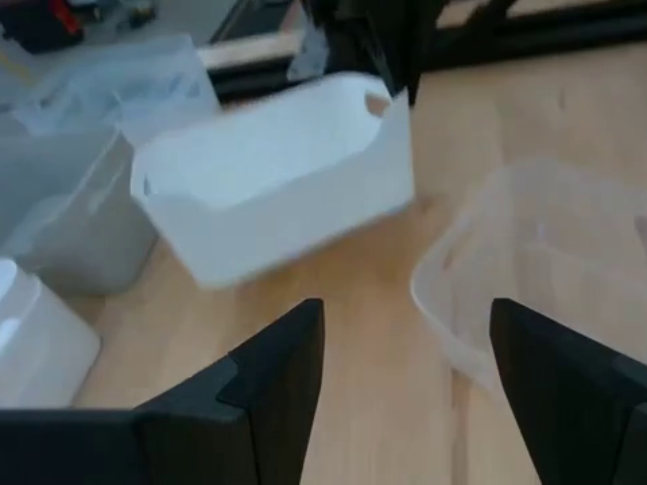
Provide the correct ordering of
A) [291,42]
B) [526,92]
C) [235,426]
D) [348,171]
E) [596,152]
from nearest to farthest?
[235,426] → [348,171] → [596,152] → [526,92] → [291,42]

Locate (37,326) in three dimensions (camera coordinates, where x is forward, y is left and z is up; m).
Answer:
(0.350, 0.215, -0.064)

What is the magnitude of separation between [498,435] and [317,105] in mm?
297

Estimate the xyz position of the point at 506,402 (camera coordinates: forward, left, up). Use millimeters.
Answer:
(269, -118, -103)

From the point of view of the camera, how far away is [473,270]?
337 mm

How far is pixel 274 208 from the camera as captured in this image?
0.307 meters

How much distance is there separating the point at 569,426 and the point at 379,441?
235mm

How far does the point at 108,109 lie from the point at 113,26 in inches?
141.35

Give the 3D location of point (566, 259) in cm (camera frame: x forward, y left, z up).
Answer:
(31.7, -18.7, -1.3)

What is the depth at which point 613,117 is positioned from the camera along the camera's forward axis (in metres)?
0.390

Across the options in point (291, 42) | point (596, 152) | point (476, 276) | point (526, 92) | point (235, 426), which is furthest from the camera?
point (291, 42)

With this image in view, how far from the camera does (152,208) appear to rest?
0.288 metres

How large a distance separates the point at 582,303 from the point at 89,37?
13.643 ft

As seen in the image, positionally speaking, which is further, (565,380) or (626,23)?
(626,23)

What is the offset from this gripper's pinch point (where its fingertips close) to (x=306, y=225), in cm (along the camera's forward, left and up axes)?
(21.4, 3.3, 3.2)

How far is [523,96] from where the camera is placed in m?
0.448

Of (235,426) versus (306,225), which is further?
(306,225)

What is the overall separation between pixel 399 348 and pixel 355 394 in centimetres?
4.6

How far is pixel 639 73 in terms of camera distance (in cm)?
41.6

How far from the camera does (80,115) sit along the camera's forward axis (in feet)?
2.016

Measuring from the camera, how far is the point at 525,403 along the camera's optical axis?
84 millimetres

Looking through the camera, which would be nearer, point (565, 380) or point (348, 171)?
point (565, 380)

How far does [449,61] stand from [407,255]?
28.4cm

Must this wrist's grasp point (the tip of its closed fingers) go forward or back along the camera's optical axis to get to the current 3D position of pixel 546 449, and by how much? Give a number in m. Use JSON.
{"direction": "back", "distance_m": 0.031}

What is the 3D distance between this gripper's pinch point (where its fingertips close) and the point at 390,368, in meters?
0.216

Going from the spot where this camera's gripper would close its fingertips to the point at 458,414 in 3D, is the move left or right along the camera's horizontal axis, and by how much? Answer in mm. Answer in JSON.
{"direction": "right", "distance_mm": 67}

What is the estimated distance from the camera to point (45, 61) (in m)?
3.363
